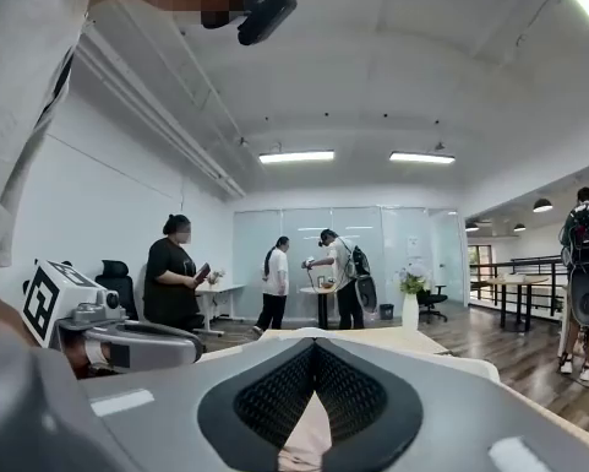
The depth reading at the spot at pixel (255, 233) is 387cm.
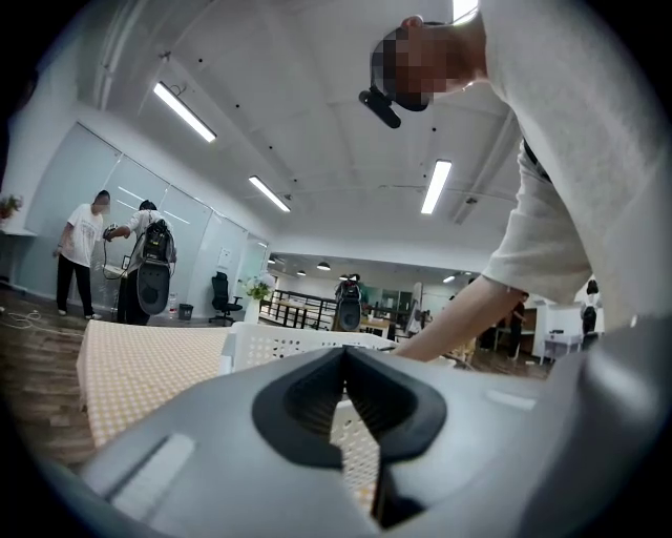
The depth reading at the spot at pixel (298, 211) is 463cm.
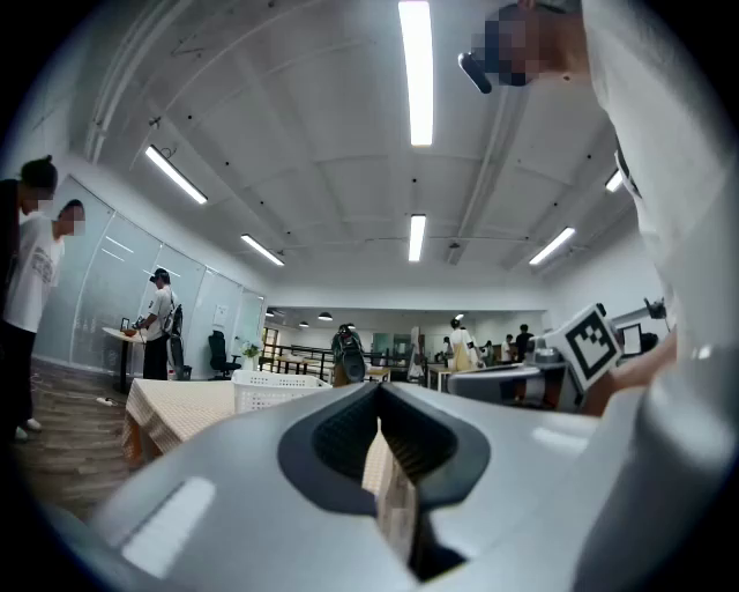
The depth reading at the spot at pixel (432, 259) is 436cm.
